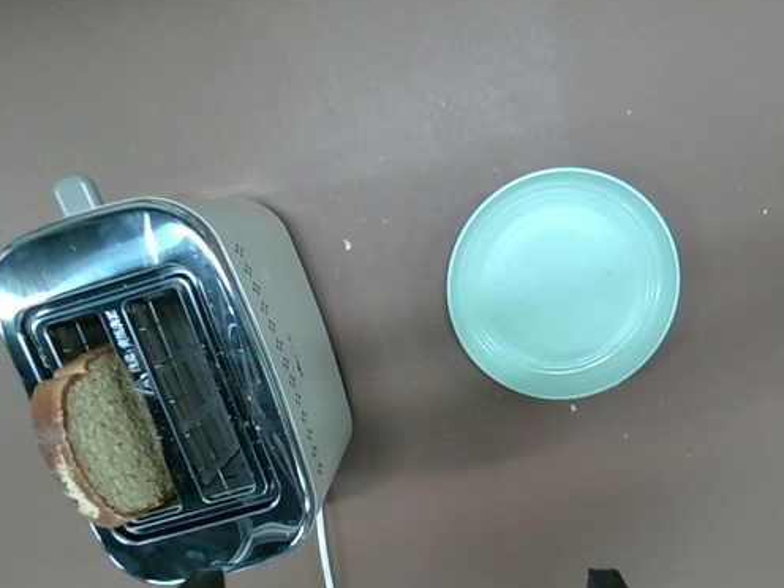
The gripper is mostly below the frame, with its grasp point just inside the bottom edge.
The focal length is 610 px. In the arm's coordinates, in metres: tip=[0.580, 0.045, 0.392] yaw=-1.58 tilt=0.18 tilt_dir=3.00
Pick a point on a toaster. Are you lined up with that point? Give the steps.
Toaster: at (293, 361)
Where the gripper would land: (446, 302)
Offset right in the picture ≈ -0.103 m
Offset up in the picture ≈ -0.013 m
Picture right, in the arm's axes = (cos(yaw), sin(yaw)) = (cos(-1.58), sin(-1.58)) = (-0.009, -1.000)
Picture up, in the arm's axes = (-sin(yaw), cos(yaw)) = (1.000, -0.009)
Move = offset right × picture right + offset up × picture up = -0.103 × (-0.009, -1.000) + (-0.013) × (1.000, -0.009) = (-0.012, 0.103) m
New position = tip + move = (0.580, 0.045) + (-0.012, 0.103) = (0.568, 0.148) m
Distance to move = √((-0.012)² + 0.103²) = 0.104 m
Lined up (within 0.02 m)? 0.104 ≥ 0.02, so no
